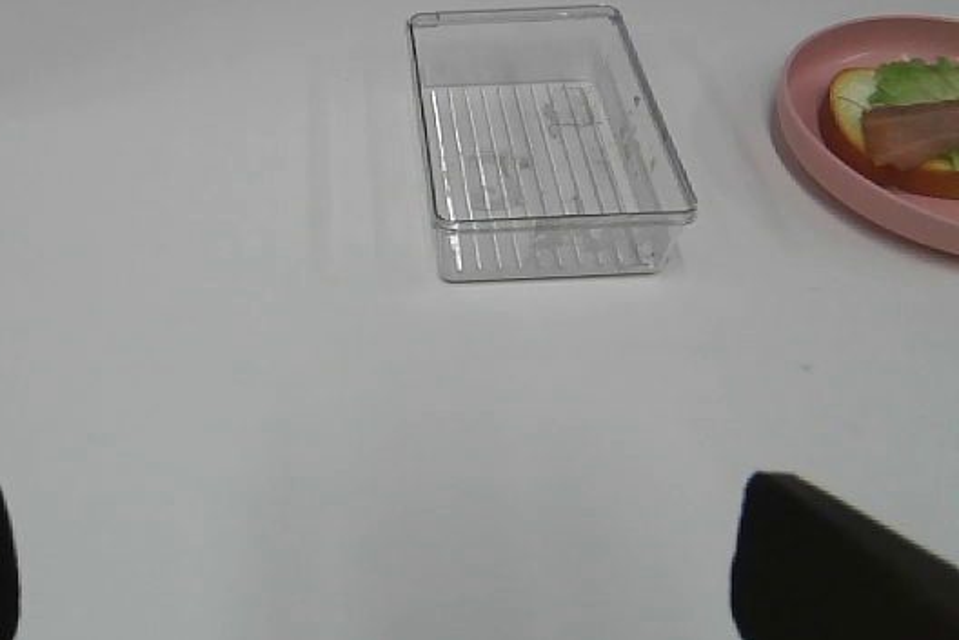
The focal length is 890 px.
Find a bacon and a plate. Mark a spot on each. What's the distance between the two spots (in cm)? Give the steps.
Bacon: at (912, 135), depth ≈ 50.6 cm
Plate: at (889, 37), depth ≈ 59.4 cm
Offset in the image plane ≈ 8.9 cm
Depth offset = 59.4 − 50.6 = 8.8 cm
Straight-line distance = √(offset in the image plane² + depth offset²) = √(8.9² + 8.8²) = 12.5 cm
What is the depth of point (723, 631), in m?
0.357
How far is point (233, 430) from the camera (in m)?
0.420
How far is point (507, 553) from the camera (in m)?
0.379
